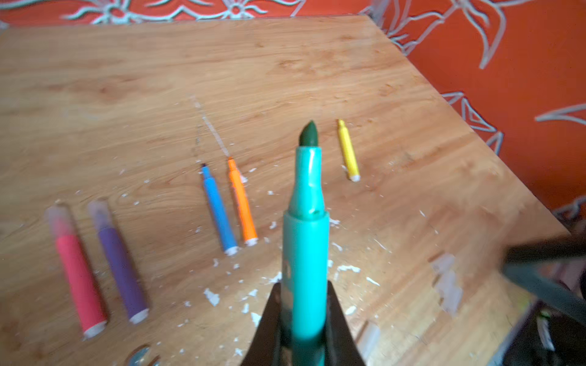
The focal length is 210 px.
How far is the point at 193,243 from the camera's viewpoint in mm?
247

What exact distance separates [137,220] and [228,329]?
159 millimetres

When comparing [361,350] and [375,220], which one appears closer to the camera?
[361,350]

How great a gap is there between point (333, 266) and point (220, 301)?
0.14 metres

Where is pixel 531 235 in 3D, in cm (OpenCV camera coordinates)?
(43.4, 10.3, 38.1)

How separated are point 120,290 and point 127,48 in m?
0.37

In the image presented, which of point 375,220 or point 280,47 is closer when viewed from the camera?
point 375,220

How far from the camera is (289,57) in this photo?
452 millimetres

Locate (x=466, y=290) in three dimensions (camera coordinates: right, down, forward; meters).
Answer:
(0.248, 0.158, 0.302)

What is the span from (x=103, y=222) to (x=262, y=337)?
0.27 meters

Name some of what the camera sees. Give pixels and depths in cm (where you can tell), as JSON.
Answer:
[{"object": "clear pen cap", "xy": [59, 218]}, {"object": "teal green pen", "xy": [306, 237], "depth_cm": 6.0}, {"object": "pink pen", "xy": [79, 275], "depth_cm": 20.3}]

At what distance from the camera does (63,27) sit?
1.144ft

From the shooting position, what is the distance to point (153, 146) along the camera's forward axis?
0.953ft

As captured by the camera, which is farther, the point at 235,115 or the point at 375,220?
the point at 235,115

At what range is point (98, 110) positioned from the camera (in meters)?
0.29

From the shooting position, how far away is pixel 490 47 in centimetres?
48.4

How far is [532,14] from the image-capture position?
0.42 metres

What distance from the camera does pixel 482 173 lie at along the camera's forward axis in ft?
1.41
